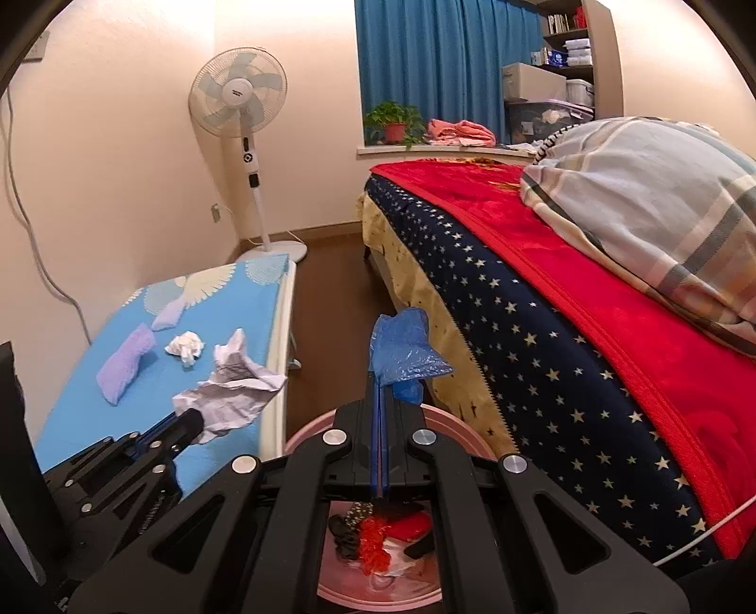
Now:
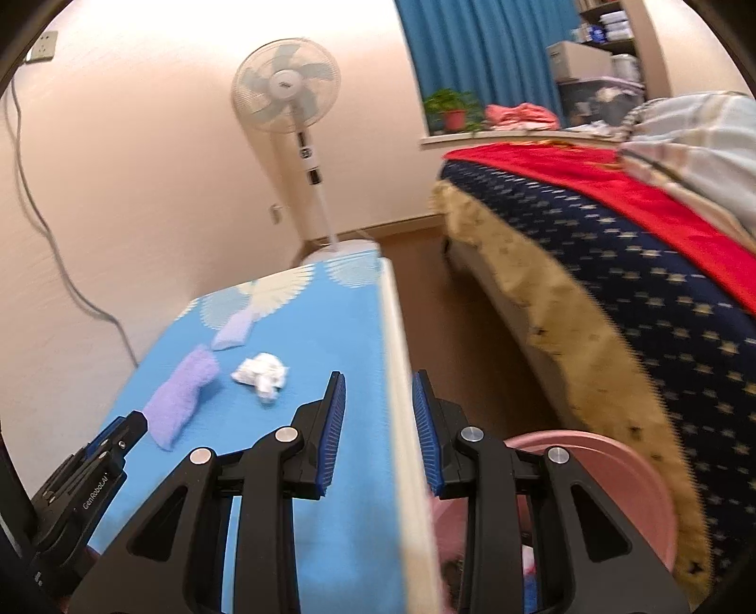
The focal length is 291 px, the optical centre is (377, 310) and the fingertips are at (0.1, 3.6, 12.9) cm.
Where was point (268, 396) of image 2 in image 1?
[189, 361]
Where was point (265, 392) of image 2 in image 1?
[187, 358]
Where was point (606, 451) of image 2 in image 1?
[449, 425]
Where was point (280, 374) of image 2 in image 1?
[198, 347]
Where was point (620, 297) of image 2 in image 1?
[458, 299]
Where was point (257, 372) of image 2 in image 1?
[183, 344]
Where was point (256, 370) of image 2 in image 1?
[182, 343]
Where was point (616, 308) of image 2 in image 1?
[453, 307]
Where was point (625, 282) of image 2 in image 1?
[462, 286]
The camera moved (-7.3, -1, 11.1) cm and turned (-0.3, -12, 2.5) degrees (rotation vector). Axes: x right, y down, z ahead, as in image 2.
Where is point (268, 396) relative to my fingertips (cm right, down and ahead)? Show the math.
Match in image 1: (189, 361)
Lens distortion: too large to triangulate
Depth ≈ 27.5 cm
Right of the camera ≈ -11.2 cm
Down from the camera ≈ 8.7 cm
Offset = (right, down, depth) − fingertips = (-11.2, 8.7, 27.5) − (0.1, 3.6, 12.9) = (-11.3, 5.1, 14.6) cm
Would closing now pinch that exact spot? no
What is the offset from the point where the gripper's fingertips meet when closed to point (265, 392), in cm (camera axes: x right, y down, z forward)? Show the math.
Match in image 1: (187, 358)
Lens distortion: too large to triangulate
Depth ≈ 27.4 cm
Right of the camera ≈ -11.5 cm
Down from the camera ≈ 8.3 cm
Offset = (right, down, depth) − fingertips = (-11.5, 8.3, 27.4) − (0.1, 3.6, 12.9) = (-11.6, 4.7, 14.5) cm
Would closing now pinch that exact spot? no
